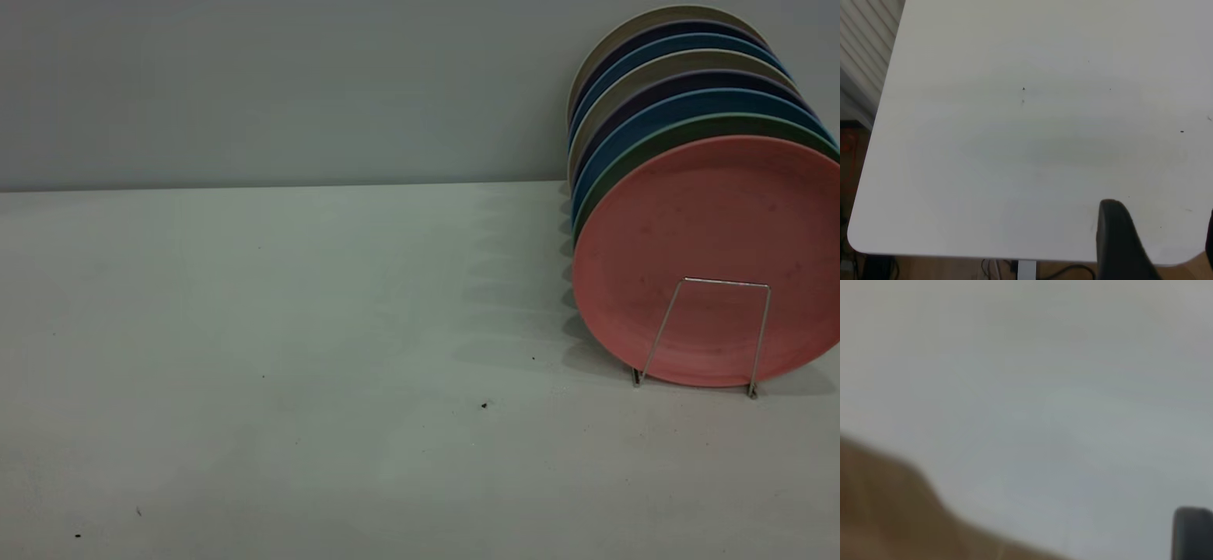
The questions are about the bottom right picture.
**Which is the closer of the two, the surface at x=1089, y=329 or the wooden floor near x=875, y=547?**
The surface at x=1089, y=329 is the nearer one.

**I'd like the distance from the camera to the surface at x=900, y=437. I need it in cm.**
That's 42.5 cm.

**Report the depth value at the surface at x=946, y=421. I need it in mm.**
The depth is 427 mm.

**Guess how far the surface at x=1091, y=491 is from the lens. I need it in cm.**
41.1 cm, roughly.

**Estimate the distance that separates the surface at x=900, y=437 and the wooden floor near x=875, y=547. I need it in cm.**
About 91.7 cm.

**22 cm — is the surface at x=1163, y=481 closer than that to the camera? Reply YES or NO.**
NO

